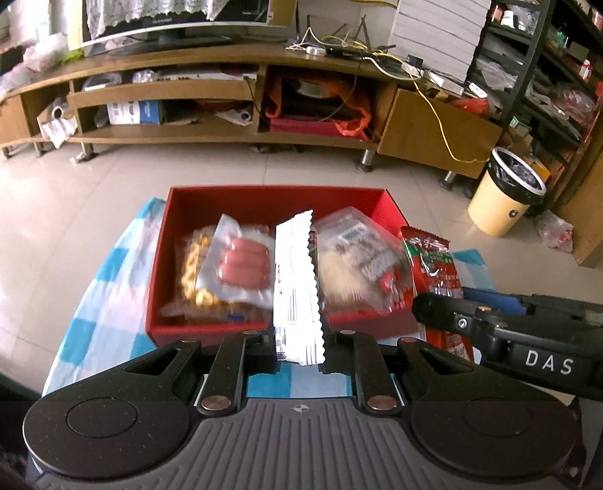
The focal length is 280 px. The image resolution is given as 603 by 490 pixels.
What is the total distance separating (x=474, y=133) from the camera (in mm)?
754

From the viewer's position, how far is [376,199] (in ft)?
1.247

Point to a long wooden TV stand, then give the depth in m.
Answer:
[227,94], 0.688 m

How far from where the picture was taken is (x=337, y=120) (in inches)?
33.07

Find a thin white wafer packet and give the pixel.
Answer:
(296, 287)

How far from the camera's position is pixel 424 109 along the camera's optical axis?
0.724m

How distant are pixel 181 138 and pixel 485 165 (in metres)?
1.088

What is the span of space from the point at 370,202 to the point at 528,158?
1.228 metres

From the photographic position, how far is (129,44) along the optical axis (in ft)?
2.497

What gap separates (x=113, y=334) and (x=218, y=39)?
3.250ft

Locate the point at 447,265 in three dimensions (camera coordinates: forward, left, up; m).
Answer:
(0.169, -0.097, -0.007)

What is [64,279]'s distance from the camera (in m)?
0.549

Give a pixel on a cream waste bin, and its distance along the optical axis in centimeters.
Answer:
[504,192], 77.1 centimeters

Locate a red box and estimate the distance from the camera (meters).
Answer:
(264, 195), 0.337 meters

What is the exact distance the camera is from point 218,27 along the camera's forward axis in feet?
2.617

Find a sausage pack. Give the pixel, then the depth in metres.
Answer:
(241, 260), 0.232 metres

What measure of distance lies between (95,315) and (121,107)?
34.88 inches

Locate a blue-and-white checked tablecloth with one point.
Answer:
(109, 297)

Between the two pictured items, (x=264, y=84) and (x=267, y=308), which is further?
(x=264, y=84)

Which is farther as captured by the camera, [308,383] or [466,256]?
[466,256]

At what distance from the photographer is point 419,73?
2.468ft

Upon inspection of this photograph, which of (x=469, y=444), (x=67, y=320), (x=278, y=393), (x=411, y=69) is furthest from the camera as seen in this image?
(x=411, y=69)

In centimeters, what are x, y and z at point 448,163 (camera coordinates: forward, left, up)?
(86.7, -52.3, 32.3)
